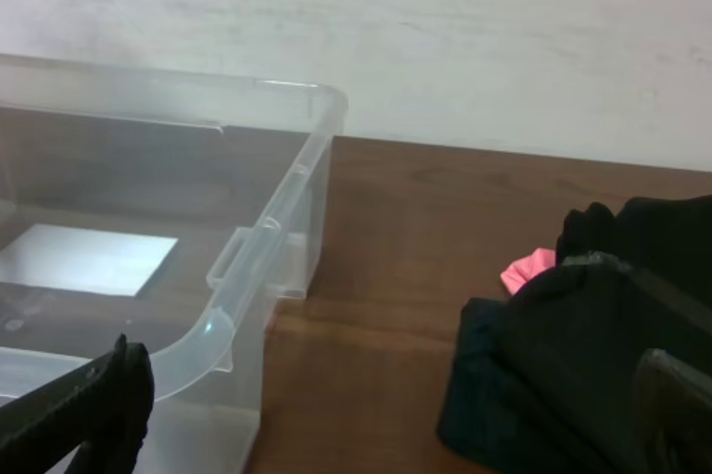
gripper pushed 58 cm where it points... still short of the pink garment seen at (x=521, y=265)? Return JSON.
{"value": false}
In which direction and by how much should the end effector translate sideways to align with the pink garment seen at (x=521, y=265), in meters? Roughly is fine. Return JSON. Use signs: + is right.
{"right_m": 0.09}
